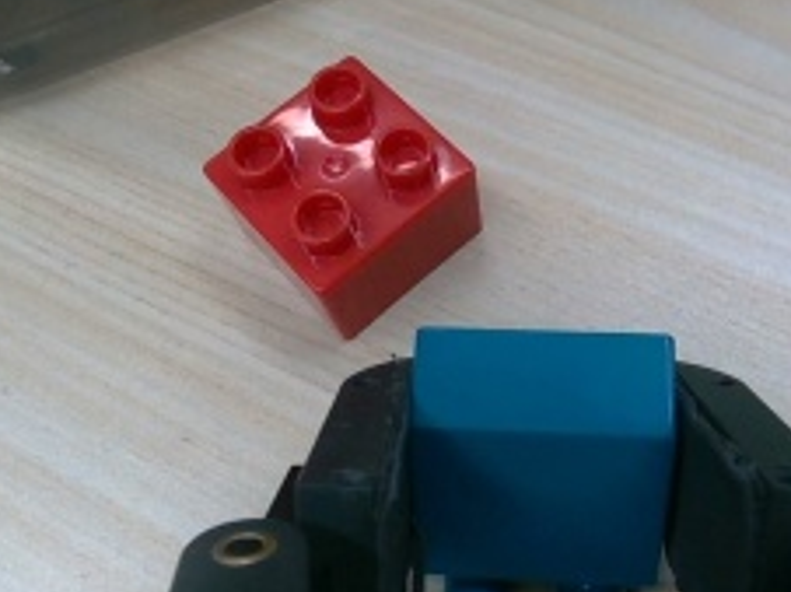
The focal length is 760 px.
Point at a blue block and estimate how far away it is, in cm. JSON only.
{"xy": [540, 404], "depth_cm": 8.5}
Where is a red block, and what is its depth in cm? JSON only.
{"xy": [341, 176], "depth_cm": 11.8}
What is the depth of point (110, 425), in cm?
12.7
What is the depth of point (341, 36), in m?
0.15
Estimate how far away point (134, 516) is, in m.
0.12
